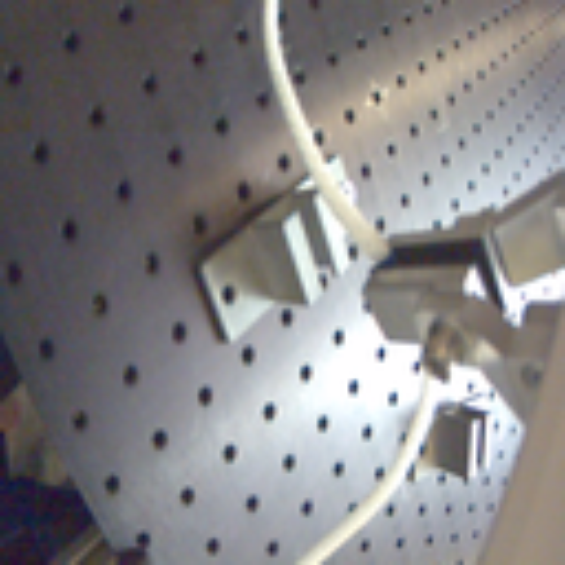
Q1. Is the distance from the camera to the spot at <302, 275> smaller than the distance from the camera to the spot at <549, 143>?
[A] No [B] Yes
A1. [B] Yes

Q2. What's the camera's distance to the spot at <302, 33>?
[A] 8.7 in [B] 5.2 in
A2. [A] 8.7 in

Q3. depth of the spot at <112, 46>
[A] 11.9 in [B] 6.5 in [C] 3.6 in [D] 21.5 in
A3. [B] 6.5 in

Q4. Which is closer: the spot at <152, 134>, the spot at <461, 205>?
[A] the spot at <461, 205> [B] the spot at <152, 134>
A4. [B] the spot at <152, 134>

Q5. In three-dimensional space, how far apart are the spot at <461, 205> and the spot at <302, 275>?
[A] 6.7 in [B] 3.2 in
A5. [A] 6.7 in

